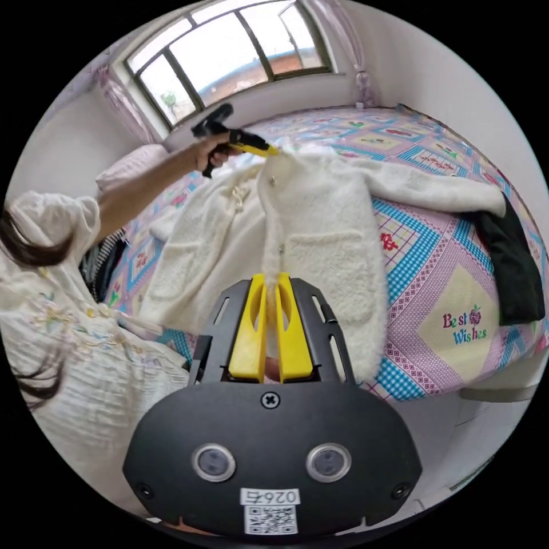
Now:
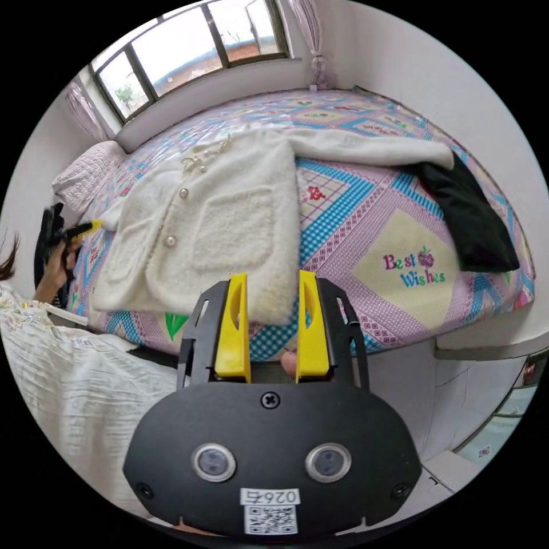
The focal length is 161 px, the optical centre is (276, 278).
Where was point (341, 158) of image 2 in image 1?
[409, 200]
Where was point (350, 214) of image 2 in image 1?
[420, 270]
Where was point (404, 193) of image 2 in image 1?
[464, 245]
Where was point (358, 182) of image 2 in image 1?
[426, 231]
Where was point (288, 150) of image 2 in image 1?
[364, 188]
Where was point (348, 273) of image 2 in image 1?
[413, 331]
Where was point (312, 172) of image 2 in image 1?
[383, 215]
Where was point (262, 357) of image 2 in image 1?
hidden
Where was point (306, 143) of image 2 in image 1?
[376, 180]
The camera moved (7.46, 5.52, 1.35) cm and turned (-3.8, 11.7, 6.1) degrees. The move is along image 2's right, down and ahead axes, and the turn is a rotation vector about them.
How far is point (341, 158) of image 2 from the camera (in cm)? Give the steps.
Match in image 1: (409, 200)
Lens distortion: too large to triangulate
Depth ≈ 30.4 cm
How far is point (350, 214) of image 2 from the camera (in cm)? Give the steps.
Match in image 1: (420, 270)
Lens distortion: too large to triangulate
Depth ≈ 25.4 cm
